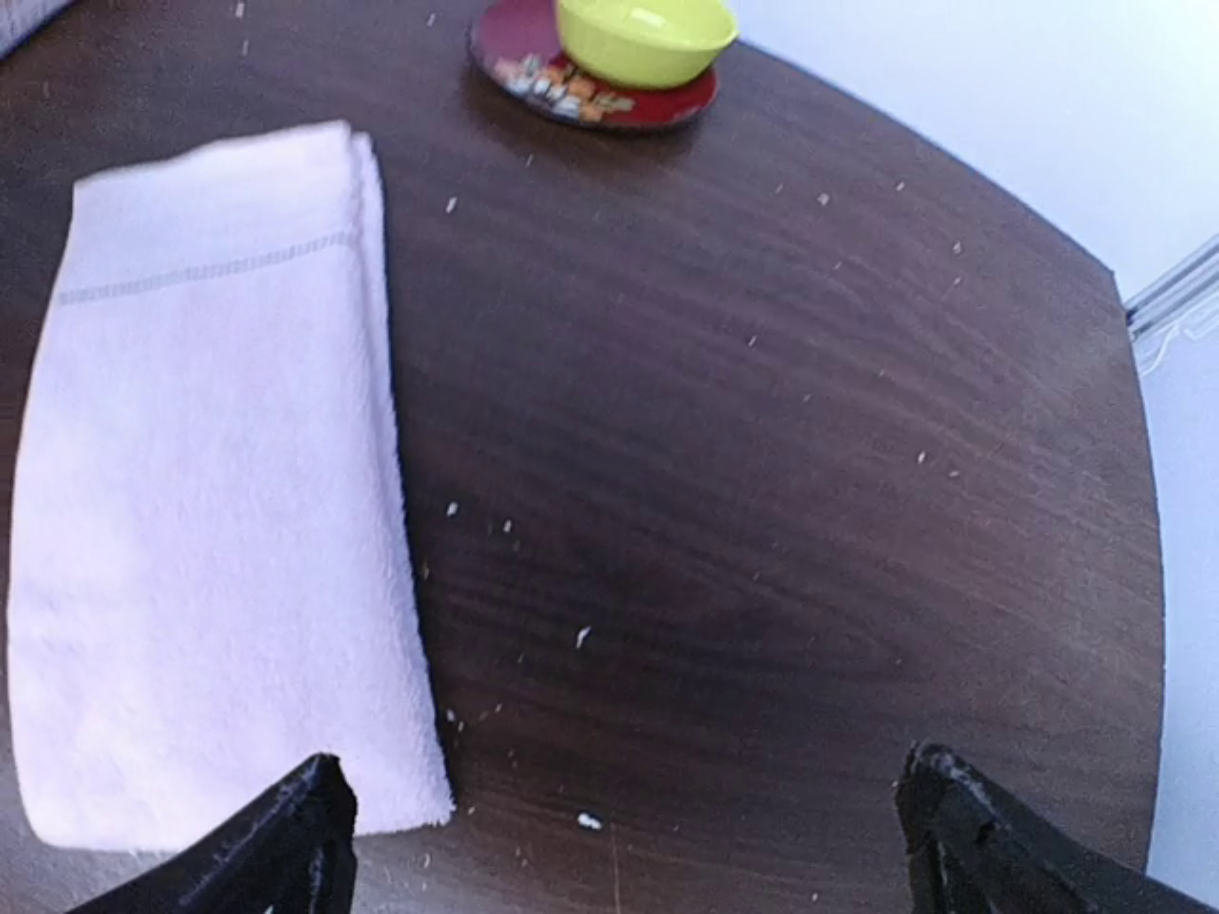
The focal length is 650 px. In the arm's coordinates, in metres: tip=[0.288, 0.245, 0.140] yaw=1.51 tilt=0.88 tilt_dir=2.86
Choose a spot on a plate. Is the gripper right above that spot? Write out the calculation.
Plate: pixel (572, 92)
Going straight down, the gripper lands at: (535, 764)
Error right in the image ≈ 0.001 m
Error up in the image ≈ 0.342 m
Image right, in the arm's axes = (cos(yaw), sin(yaw)) = (cos(1.51), sin(1.51)) = (0.061, 0.998)
Image up, in the arm's axes = (-sin(yaw), cos(yaw)) = (-0.998, 0.061)
Move = error right × image right + error up × image up = 0.001 × (0.061, 0.998) + 0.342 × (-0.998, 0.061) = (-0.341, 0.022) m
New position = tip + move = (0.288, 0.245) + (-0.341, 0.022) = (-0.053, 0.267) m
Length of the move = √((-0.341)² + 0.022²) = 0.342 m
Lined up (within 0.02 m)? 0.342 ≥ 0.02, so no
